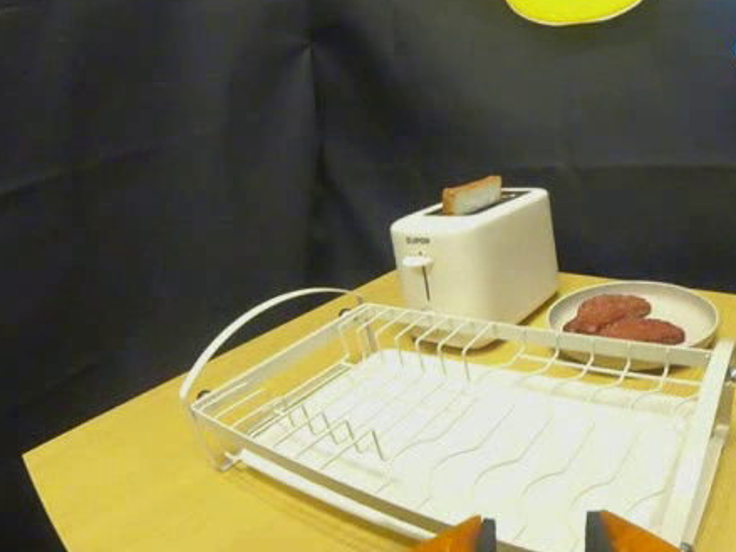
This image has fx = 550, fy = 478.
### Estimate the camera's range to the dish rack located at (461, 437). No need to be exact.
approximately 416 mm

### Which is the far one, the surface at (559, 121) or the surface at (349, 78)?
the surface at (349, 78)

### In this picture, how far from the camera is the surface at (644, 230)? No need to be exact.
approximately 706 mm

